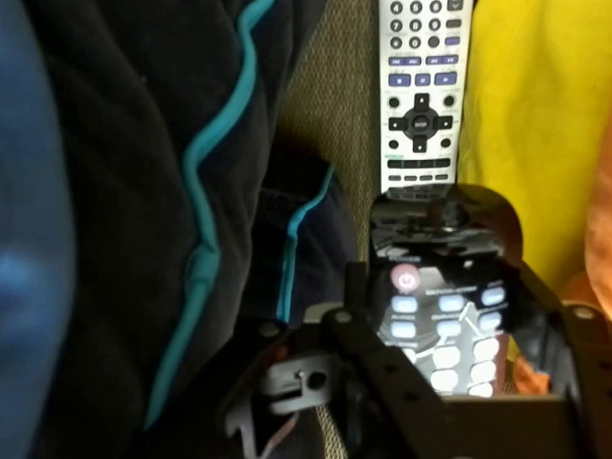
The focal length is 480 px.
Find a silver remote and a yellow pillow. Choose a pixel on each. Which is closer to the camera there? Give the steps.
Silver remote: at (422, 88), depth ≈ 27.7 cm
Yellow pillow: at (533, 120), depth ≈ 24.1 cm
Compare the depths: 24.1 < 27.7
Closer to the camera: yellow pillow
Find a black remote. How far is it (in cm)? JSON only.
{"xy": [435, 267], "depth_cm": 14.4}
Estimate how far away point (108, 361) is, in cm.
8.9
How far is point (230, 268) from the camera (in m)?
0.134
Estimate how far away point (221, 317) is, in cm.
12.4
